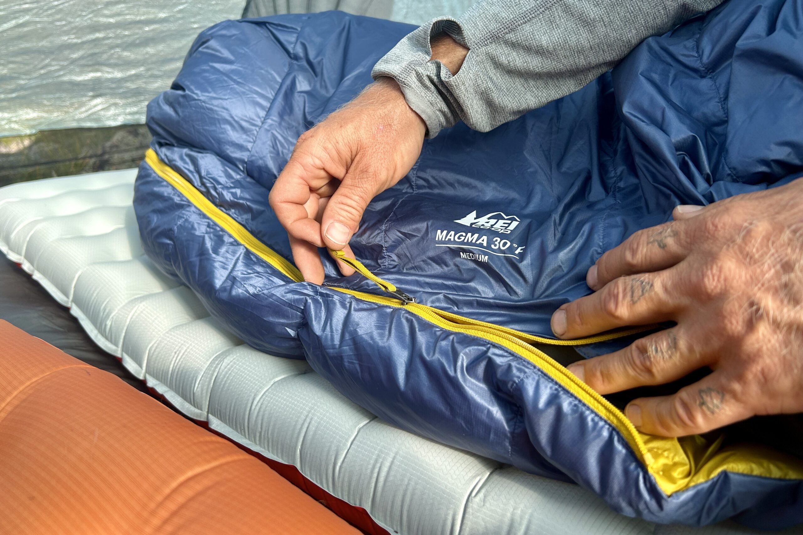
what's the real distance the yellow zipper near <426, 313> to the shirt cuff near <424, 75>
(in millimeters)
223
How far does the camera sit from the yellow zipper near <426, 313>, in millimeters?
595
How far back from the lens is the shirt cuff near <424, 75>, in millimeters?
642
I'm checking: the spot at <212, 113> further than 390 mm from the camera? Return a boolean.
true
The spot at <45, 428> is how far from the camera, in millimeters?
534
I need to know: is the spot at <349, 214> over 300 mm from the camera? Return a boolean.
true
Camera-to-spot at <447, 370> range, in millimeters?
539
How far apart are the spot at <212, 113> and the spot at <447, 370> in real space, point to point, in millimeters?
447
